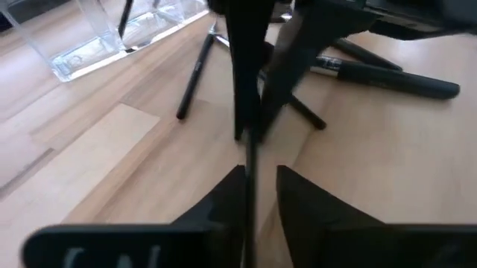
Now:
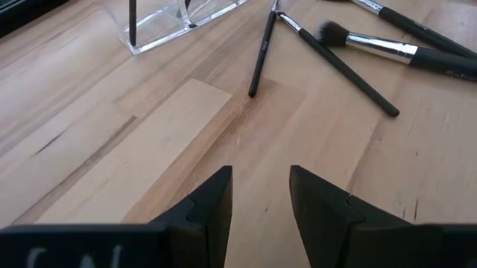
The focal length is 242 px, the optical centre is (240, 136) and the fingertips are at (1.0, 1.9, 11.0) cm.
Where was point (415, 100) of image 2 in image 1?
[342, 111]
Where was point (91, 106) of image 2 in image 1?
[2, 140]
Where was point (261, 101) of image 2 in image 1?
[189, 123]
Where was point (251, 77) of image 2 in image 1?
[181, 99]
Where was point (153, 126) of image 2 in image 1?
[71, 158]
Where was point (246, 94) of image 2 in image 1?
[174, 117]
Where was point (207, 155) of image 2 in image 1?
[125, 186]
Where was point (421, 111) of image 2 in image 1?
[347, 121]
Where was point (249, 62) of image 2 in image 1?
[182, 84]
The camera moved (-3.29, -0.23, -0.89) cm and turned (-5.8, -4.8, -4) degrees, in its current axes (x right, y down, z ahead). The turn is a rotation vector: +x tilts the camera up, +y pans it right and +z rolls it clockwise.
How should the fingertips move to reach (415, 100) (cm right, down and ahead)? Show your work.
In image 1: (342, 111)
Lens distortion: small
Without the rotation = (342, 111) rotated by (5.8, 4.8, 4) degrees = (371, 93)
Parallax in x = 371 - 415 = -44 px
Pixels from centre = 371 - 240 = 131 px
Depth = (focal length * move right - pixels from centre * move ahead) / parallax = (242 * (-3.29) - 131 * (-0.89)) / (-44) = (-796.18 - (-116.59)) / (-44) = -679.59 / (-44) = 15.4 cm
Right of the camera ~ 11.3 cm
Down from the camera ~ -2.3 cm
Offset = (right, down, depth) - fingertips = (11.3, -2.3, 15.4) - (1.0, 1.9, 11.0) = (10.3, -4.2, 4.4) cm
Between the fingers? no
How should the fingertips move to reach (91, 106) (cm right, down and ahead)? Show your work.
In image 1: (2, 140)
Lens distortion: small
Without the rotation = (2, 140) rotated by (5.8, 4.8, 4) degrees = (39, 101)
Parallax in x = 39 - 91 = -52 px
Pixels from centre = 39 - 240 = -201 px
Depth = (focal length * move right - pixels from centre * move ahead) / parallax = (242 * (-3.29) - (-201) * (-0.89)) / (-52) = (-796.18 - 178.89) / (-52) = -975.07 / (-52) = 18.8 cm
Right of the camera = (x - centre x) * depth / focal length = (91 - 240) * 18.8 / 242 = -11.6 cm
Down from the camera = (y - centre y) * depth / focal length = (106 - 136) * 18.8 / 242 = -2.3 cm
Offset = (right, down, depth) - fingertips = (-11.6, -2.3, 18.8) - (1.0, 1.9, 11.0) = (-12.6, -4.2, 7.8) cm
Between the fingers? no
